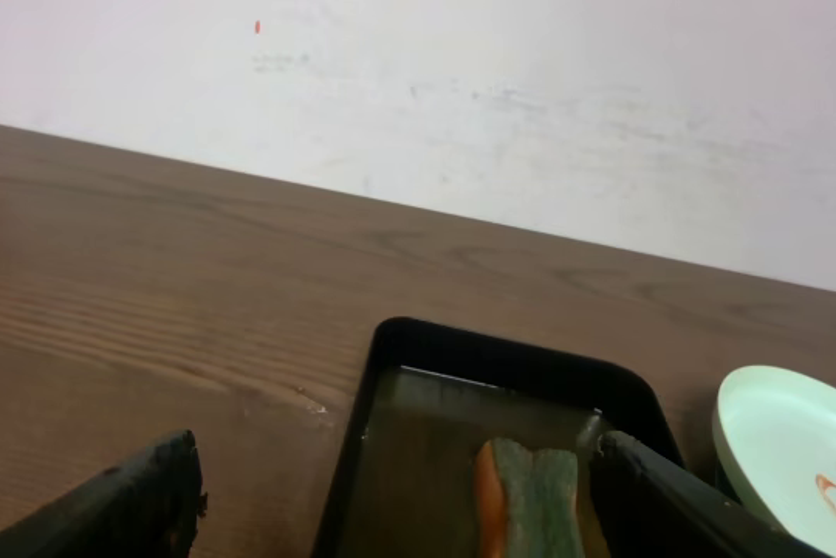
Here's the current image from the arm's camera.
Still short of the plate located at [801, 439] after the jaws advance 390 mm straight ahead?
no
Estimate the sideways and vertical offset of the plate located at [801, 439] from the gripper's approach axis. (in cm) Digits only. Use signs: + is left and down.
[-27.6, 17.4]
